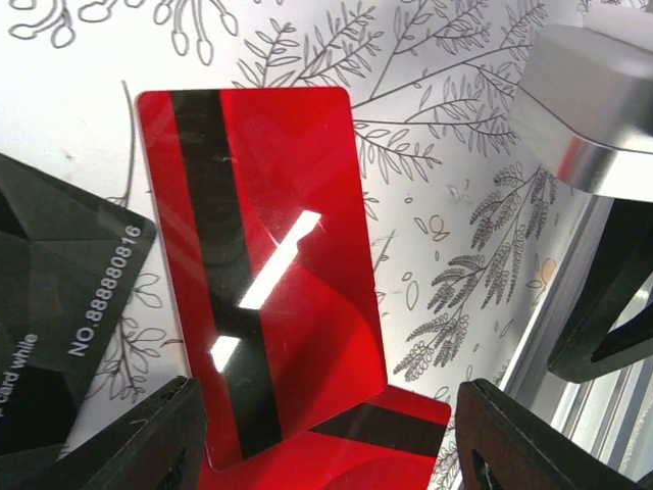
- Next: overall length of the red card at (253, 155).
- At its longest, the red card at (253, 155) measures roughly 3.3 in.
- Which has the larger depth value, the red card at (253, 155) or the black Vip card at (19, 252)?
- Of the red card at (253, 155) and the black Vip card at (19, 252), the more distant from the viewpoint is the red card.
